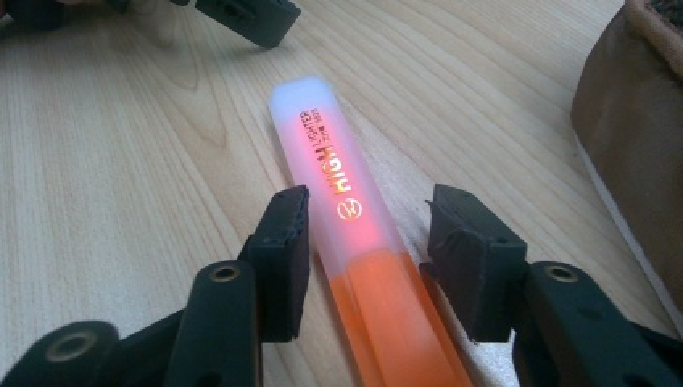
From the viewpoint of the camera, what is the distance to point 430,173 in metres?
0.126

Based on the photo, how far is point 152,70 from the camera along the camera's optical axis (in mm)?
169

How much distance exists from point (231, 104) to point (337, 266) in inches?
3.66

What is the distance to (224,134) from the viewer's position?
0.469ft

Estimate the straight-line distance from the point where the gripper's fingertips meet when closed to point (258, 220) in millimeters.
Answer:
38

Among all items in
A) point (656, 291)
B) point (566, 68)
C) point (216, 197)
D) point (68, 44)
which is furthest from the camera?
point (68, 44)

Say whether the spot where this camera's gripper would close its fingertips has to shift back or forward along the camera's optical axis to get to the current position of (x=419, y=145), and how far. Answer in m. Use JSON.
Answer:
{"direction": "forward", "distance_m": 0.020}

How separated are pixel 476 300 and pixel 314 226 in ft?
0.173

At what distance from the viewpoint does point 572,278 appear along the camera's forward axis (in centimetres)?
6.5

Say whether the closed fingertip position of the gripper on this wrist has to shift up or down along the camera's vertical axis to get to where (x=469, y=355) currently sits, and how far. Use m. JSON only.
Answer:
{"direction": "down", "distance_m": 0.035}

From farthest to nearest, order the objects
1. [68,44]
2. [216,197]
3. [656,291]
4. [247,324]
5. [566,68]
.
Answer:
[68,44] → [566,68] → [216,197] → [656,291] → [247,324]

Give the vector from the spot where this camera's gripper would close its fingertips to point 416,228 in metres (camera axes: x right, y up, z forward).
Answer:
(0.016, -0.003, 0.002)

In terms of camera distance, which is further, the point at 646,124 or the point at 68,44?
the point at 68,44

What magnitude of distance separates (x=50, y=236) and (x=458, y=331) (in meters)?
0.139

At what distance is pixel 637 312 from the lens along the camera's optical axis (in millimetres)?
96

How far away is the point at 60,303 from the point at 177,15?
0.520 ft

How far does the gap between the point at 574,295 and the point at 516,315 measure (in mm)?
14

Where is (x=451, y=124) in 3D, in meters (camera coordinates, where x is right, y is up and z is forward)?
(0.044, 0.027, 0.137)

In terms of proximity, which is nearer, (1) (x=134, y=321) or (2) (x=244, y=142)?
(1) (x=134, y=321)

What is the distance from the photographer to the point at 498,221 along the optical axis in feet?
0.251

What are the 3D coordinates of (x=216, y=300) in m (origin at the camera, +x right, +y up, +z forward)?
(-0.021, -0.018, 0.060)

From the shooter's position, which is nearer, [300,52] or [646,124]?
[646,124]

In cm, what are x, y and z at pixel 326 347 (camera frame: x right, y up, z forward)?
(-0.4, -4.3, 9.7)

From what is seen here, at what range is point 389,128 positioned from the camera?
0.138 m

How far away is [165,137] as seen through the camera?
0.475 feet

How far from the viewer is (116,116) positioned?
153 millimetres

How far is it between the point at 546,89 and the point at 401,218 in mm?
87
